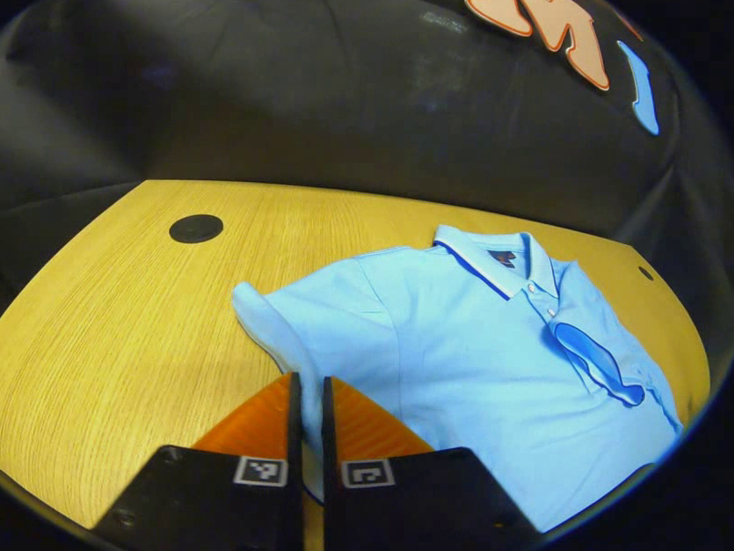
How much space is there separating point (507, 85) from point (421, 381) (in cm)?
40.6

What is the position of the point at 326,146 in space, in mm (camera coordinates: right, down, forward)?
(-42, -174, 313)

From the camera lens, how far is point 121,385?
105mm

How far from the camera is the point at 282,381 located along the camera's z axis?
5.18 inches

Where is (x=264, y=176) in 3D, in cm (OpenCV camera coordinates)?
(-12.5, -14.1, 32.6)

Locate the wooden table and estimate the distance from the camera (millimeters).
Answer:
(98, 349), 114 millimeters

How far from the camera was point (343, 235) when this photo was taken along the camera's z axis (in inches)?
10.67

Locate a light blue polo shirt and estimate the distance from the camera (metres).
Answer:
(462,340), 0.203 metres

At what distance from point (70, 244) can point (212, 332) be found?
20.6 centimetres

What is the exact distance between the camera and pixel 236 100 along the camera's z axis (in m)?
0.249

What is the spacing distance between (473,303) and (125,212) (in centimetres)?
36.4

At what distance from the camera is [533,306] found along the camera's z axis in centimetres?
25.0

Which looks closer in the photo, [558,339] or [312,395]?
[312,395]

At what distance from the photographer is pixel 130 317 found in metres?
0.141

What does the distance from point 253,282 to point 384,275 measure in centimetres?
10.2

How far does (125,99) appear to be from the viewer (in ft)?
0.651

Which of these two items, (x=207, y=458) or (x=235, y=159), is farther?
(x=235, y=159)

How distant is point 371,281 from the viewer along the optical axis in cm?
22.4

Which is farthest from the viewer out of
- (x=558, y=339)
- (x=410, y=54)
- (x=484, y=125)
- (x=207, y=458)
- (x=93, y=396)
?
(x=484, y=125)
